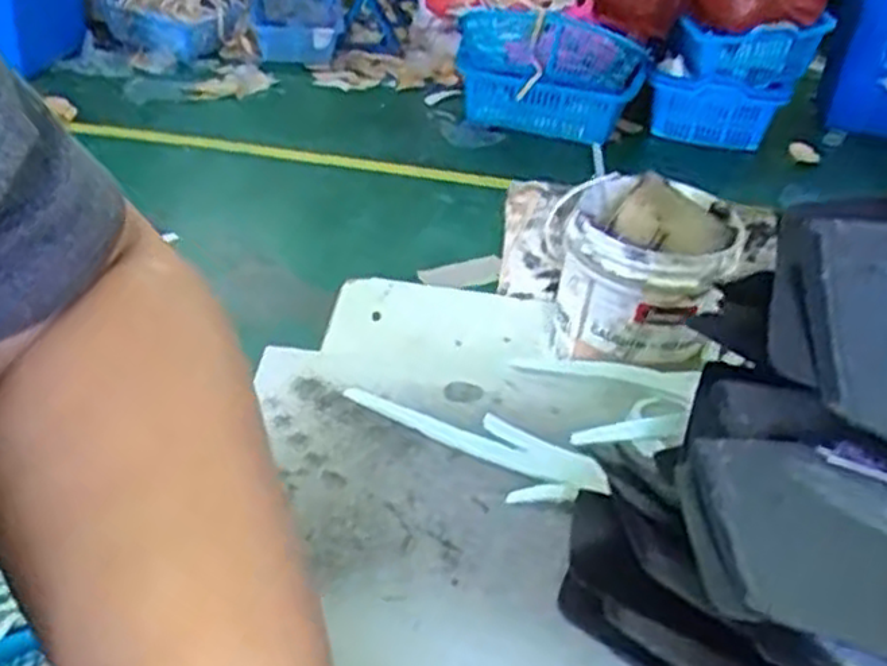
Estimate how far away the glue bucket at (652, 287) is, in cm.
52.5
